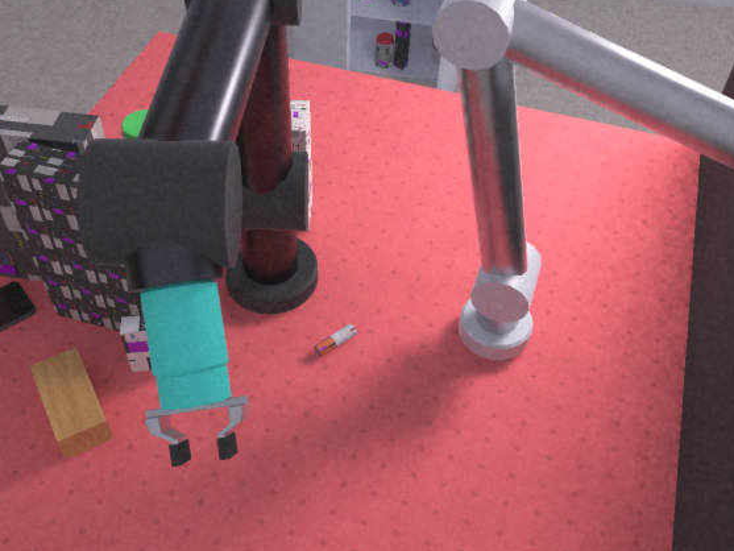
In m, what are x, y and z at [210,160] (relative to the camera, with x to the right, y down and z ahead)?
(-0.126, -0.093, 0.658)

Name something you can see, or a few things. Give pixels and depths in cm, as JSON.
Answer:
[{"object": "block", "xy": [70, 404], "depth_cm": 106.1}, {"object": "battery", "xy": [335, 340], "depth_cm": 117.5}]

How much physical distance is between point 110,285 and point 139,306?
0.160 feet

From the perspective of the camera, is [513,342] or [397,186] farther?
[397,186]

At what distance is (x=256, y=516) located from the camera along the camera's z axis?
1.02 m

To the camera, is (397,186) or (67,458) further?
(397,186)

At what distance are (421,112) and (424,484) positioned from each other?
75.3cm

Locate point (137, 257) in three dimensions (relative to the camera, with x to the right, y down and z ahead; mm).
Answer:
(-186, -14, 663)

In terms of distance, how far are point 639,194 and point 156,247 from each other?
99.6cm

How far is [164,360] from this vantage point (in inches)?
26.30

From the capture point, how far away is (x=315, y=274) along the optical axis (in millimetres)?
1235

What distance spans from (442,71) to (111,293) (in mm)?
1859

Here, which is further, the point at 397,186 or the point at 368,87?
the point at 368,87

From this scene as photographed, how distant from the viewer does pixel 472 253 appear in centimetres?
131.5

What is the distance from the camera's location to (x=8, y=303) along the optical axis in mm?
1210

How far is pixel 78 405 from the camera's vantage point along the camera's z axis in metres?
1.06

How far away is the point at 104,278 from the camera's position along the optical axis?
3.613ft

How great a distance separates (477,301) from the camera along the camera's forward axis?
1109mm
